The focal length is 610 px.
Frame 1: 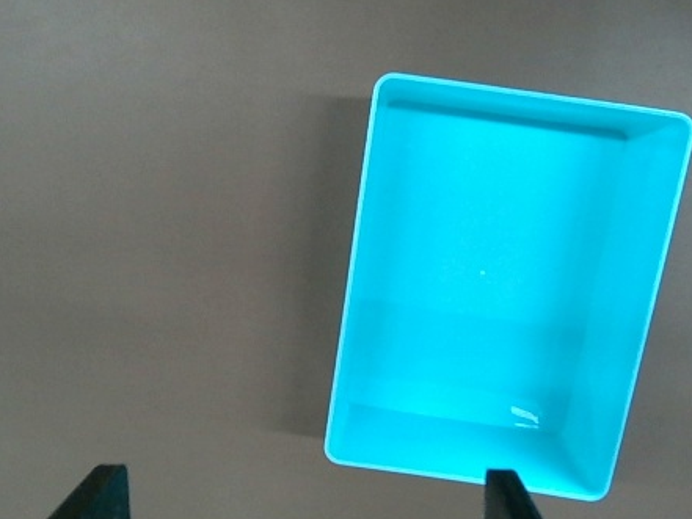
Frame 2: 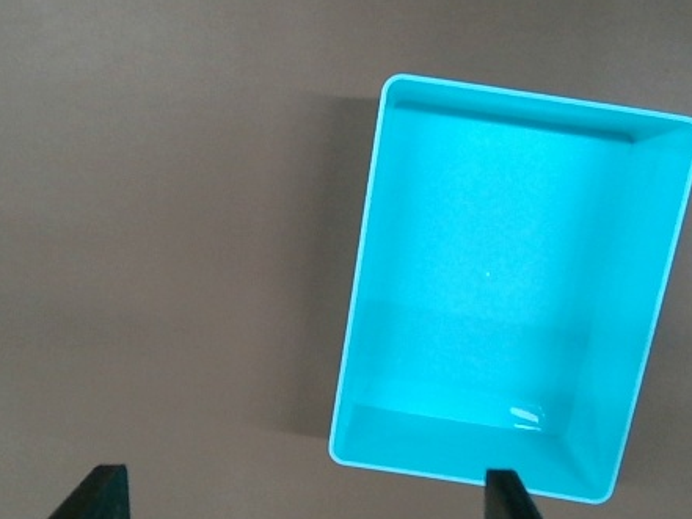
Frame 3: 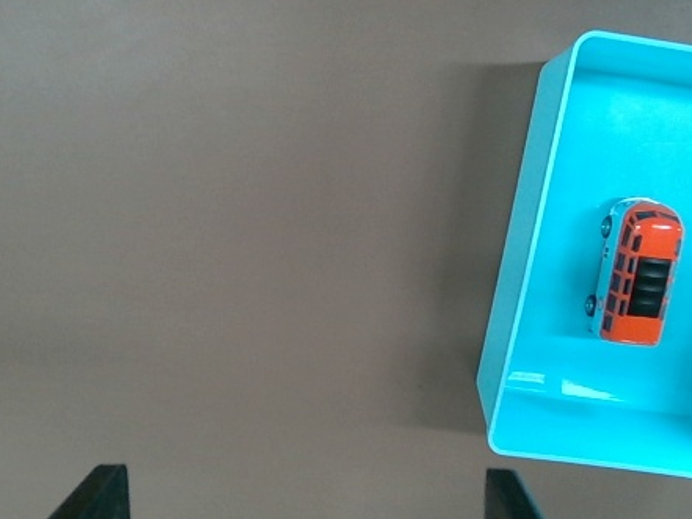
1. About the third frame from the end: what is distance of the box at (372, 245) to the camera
roughly 57.5 cm
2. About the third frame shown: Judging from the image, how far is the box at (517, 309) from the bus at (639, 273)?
roughly 12.4 cm
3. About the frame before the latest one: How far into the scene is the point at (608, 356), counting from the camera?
roughly 54.3 cm
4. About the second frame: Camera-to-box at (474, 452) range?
roughly 54.8 cm
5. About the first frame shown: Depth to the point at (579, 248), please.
roughly 56.4 cm
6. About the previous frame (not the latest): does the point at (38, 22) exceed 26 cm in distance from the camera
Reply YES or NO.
YES
